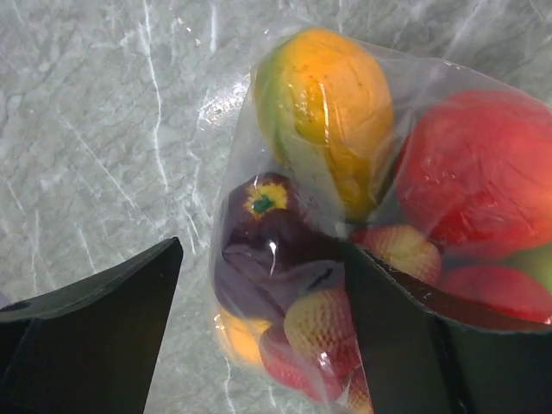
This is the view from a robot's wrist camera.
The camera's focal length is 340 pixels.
To come in line with the gripper, the bag near x=462, y=190 has to travel across the image to the left.
If the robot picked up the fruit near x=323, y=97, it would carry it to the bag near x=462, y=190 by moving it to the right in the frame.
Toward the bag near x=462, y=190, the fruit near x=323, y=97 must move in the image in this vertical direction: down.
